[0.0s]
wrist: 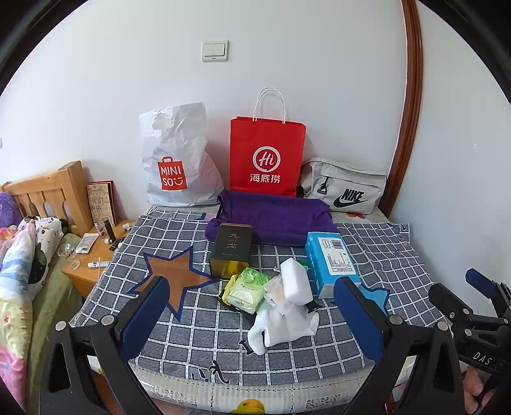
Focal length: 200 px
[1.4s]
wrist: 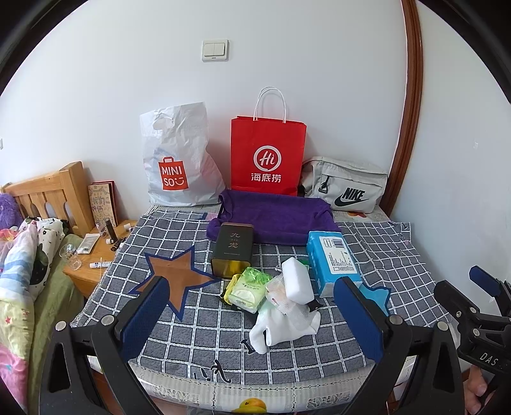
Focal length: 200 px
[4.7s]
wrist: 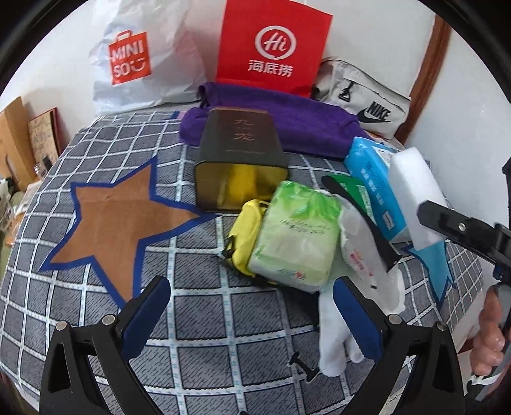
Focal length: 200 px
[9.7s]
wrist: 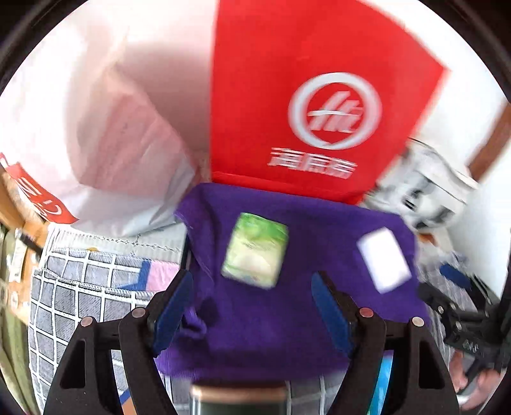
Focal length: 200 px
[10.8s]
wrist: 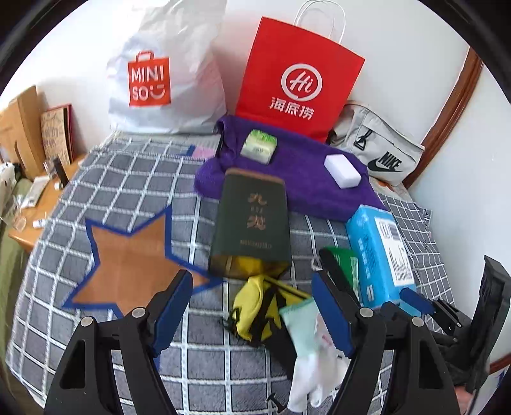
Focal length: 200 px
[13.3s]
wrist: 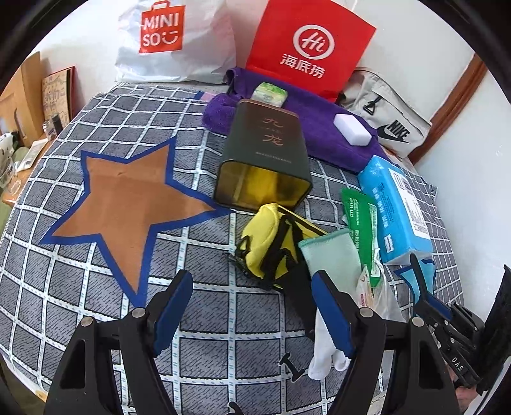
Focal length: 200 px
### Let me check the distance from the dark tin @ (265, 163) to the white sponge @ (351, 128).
303 mm

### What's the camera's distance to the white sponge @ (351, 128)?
332 mm

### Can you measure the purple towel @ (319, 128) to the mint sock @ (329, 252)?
274 mm

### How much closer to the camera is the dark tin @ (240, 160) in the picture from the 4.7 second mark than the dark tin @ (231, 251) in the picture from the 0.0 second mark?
238 mm

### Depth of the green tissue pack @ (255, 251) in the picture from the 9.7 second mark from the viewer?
206 mm

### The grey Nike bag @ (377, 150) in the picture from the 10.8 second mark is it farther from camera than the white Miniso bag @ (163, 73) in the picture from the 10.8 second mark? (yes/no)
Yes

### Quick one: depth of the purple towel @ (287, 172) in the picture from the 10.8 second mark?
359 mm

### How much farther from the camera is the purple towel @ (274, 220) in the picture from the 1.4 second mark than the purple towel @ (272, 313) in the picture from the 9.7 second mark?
386 mm

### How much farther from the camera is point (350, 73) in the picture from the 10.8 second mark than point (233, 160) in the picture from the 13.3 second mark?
140 mm

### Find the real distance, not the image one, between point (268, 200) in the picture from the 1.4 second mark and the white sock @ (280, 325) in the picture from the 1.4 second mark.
429 mm

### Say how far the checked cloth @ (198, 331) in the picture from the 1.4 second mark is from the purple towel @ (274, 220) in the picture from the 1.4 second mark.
384 mm

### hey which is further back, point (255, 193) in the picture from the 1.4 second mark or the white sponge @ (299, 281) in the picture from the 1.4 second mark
Point (255, 193) in the picture from the 1.4 second mark

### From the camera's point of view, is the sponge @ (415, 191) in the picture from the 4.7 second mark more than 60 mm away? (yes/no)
Yes

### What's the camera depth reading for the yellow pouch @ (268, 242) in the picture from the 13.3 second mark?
155 mm

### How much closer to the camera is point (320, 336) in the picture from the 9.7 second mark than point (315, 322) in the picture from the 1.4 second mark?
125 mm

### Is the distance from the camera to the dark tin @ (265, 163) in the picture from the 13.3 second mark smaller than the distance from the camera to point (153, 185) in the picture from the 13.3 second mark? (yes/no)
Yes

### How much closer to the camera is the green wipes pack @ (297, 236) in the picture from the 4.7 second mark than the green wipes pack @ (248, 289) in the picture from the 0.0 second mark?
200 mm

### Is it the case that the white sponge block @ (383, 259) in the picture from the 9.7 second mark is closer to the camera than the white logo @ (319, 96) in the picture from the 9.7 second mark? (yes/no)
No

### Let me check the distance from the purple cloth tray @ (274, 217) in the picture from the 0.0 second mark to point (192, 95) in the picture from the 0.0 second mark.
513 mm

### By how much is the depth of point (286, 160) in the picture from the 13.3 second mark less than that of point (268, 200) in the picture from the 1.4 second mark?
489 mm

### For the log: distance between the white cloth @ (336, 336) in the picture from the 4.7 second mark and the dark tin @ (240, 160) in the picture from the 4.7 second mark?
146 mm

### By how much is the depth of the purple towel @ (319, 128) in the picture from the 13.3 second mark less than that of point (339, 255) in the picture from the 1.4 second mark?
63 mm

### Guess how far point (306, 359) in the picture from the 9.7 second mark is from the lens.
171 mm

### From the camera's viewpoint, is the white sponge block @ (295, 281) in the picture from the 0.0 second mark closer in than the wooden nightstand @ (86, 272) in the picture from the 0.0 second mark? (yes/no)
Yes

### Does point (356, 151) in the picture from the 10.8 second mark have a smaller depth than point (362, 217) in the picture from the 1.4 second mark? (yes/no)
Yes

